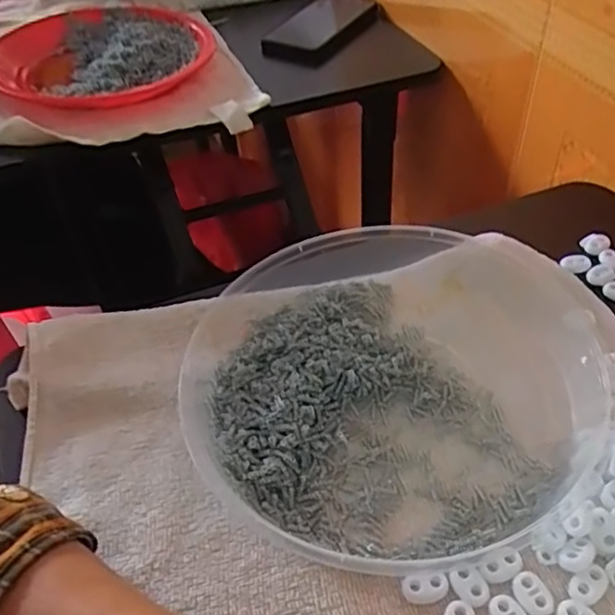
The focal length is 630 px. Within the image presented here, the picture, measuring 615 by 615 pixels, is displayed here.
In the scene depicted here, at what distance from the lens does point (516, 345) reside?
398mm

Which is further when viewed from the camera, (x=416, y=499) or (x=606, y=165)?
(x=606, y=165)

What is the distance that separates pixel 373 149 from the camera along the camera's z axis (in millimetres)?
808

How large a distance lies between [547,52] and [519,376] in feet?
1.15

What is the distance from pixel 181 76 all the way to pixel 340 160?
680 millimetres

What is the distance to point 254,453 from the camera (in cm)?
34.1

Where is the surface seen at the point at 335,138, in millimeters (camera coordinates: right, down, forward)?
(60, -336, 1300)

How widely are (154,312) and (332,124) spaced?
924 millimetres

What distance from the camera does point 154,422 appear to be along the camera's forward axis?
1.244 ft

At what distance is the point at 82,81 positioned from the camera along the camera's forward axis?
0.72 metres

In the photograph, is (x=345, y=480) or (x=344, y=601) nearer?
(x=344, y=601)

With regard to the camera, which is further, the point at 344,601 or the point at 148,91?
the point at 148,91

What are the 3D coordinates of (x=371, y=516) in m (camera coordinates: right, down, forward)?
(0.034, 0.109, 0.321)

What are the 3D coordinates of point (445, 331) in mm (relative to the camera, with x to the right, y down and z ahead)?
(90, 16, 407)

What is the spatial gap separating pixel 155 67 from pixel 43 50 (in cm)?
15.8

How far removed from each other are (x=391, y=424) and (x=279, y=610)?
119 millimetres

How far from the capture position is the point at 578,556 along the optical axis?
28.9 centimetres

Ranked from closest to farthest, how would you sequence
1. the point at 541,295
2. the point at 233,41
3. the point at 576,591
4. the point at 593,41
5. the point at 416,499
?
1. the point at 576,591
2. the point at 416,499
3. the point at 541,295
4. the point at 593,41
5. the point at 233,41

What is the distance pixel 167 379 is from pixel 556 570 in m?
0.25

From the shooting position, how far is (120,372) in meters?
0.40

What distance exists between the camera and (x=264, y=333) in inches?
15.78

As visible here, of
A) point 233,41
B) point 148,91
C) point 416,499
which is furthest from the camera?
point 233,41

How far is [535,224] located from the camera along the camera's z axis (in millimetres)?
580
